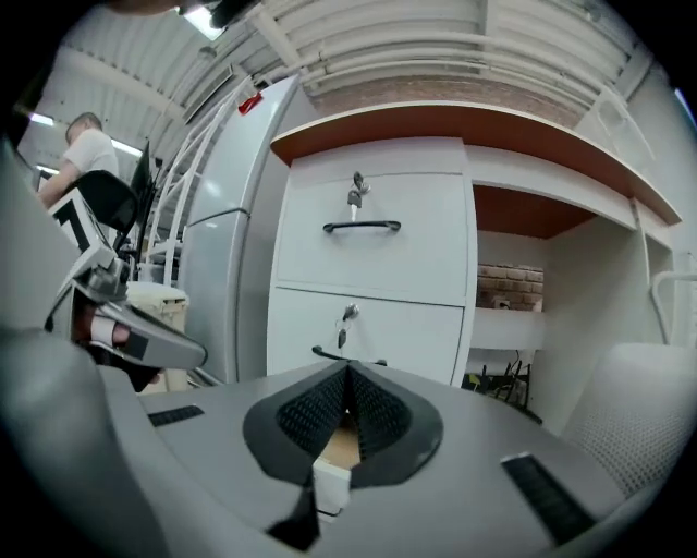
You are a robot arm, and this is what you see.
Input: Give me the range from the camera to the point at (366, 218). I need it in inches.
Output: ~8.8 inches
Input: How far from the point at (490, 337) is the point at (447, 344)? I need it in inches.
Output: ~20.4 inches
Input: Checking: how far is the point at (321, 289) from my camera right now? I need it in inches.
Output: ~9.6 inches
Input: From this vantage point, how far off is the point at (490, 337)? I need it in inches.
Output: ~19.0 inches
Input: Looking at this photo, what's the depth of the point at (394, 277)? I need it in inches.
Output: ~8.2 inches
